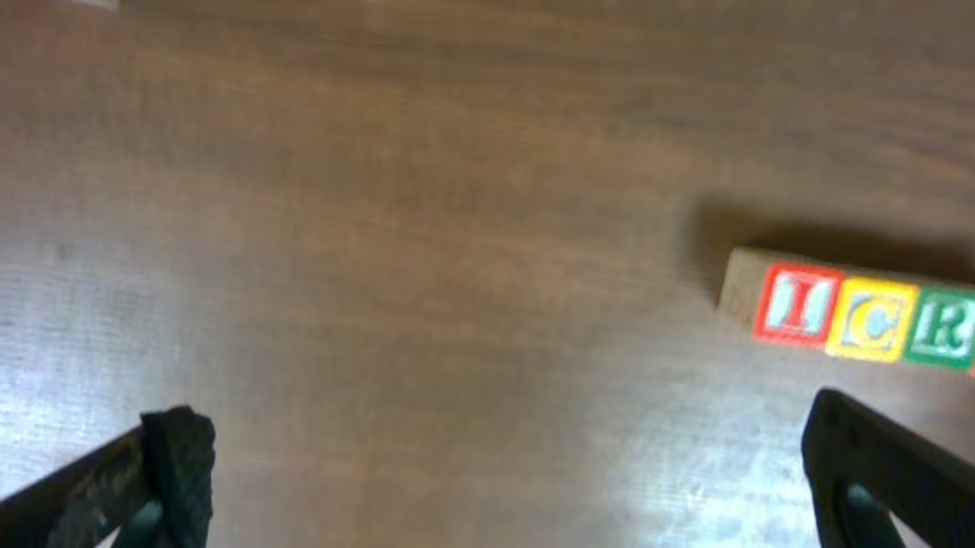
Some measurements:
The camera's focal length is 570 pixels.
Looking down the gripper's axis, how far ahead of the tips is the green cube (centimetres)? 11.1 cm or so.
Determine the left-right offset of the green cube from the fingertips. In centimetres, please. From here, 18.0 cm right.
